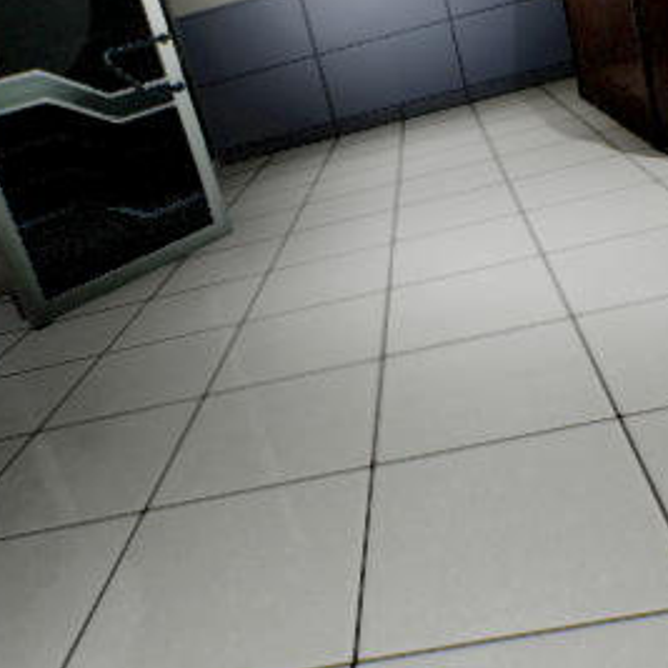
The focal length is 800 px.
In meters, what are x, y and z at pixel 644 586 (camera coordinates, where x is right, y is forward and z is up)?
(0.45, 1.19, -0.35)

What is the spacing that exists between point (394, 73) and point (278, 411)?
166 inches

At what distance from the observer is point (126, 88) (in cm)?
340

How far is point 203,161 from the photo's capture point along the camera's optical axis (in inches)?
145

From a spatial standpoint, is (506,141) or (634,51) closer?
(634,51)

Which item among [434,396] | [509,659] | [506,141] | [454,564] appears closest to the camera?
[509,659]

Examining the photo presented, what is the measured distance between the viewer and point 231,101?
5827 millimetres

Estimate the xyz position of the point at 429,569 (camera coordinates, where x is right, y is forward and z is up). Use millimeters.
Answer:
(157, 1360, -372)

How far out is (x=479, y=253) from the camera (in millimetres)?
2657

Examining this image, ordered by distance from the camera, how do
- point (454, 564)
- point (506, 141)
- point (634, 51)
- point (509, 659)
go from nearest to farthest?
point (509, 659)
point (454, 564)
point (634, 51)
point (506, 141)

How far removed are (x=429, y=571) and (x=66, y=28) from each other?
2.76 meters

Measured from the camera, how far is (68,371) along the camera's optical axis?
8.94 ft

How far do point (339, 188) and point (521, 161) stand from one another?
1.00 m

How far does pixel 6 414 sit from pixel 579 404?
173 centimetres

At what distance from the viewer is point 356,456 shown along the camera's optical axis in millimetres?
1733

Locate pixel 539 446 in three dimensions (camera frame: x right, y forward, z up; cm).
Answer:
(40, 157, -21)

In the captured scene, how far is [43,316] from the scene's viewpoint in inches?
129

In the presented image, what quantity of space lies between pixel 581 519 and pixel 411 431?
1.57 feet

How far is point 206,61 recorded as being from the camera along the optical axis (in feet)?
18.8

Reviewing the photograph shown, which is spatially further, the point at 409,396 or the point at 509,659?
the point at 409,396

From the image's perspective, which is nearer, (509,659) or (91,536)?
(509,659)

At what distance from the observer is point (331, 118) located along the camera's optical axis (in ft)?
19.1

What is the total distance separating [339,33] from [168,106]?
2.44 m
